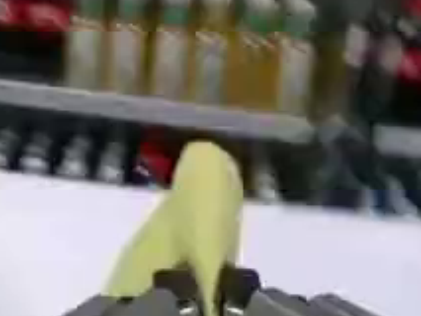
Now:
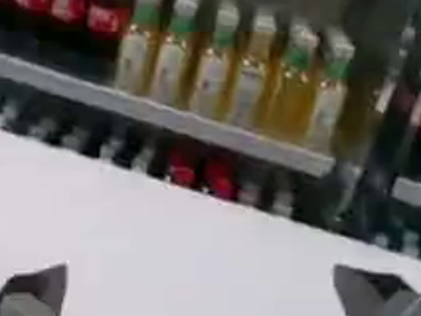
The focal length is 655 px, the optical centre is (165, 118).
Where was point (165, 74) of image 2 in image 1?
[121, 63]
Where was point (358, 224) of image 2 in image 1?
[345, 176]
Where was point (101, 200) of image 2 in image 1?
[84, 227]
